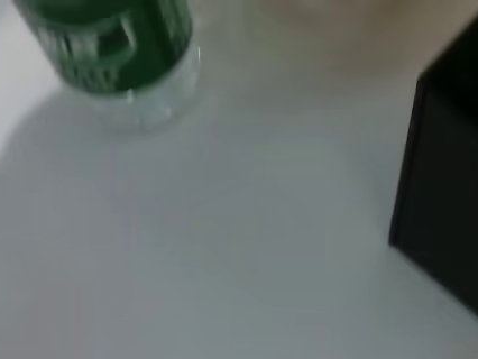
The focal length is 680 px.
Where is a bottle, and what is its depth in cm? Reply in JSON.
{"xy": [127, 53], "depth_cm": 24.6}
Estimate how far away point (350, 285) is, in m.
0.276
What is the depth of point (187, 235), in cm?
28.3
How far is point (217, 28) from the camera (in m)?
0.314
